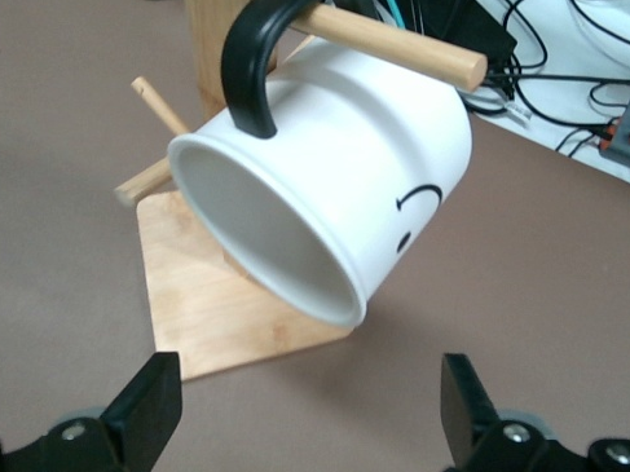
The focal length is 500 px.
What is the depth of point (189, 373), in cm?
38.5
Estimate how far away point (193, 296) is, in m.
0.41
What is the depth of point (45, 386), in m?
0.37
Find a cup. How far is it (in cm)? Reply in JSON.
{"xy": [318, 177], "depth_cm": 15.5}
